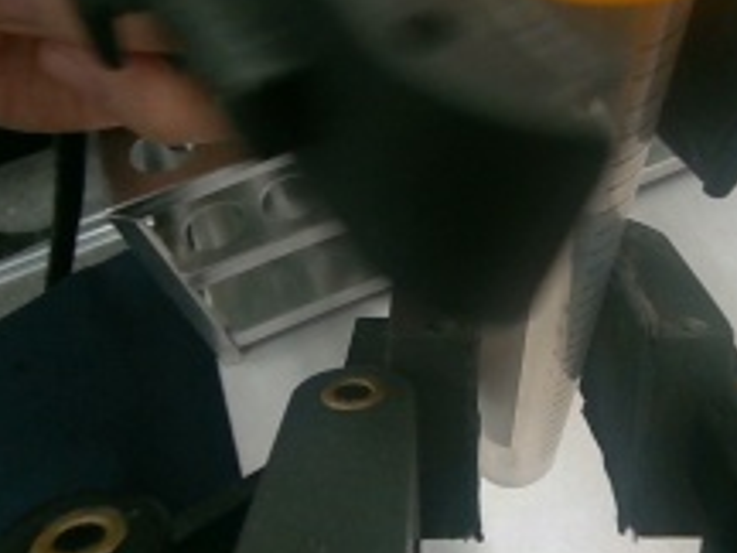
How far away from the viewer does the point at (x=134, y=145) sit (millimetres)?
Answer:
about 204 millimetres
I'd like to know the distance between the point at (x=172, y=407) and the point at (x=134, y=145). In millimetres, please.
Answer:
about 116 millimetres
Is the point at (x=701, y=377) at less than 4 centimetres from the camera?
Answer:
no
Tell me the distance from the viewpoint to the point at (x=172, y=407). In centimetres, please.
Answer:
about 28.5 centimetres
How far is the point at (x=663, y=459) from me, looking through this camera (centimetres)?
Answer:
about 7.8 centimetres
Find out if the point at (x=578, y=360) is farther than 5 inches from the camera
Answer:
no
